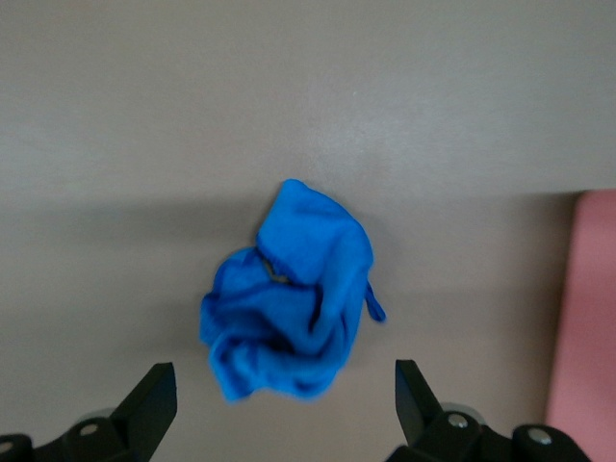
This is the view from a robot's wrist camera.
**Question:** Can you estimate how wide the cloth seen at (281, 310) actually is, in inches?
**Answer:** 5 inches

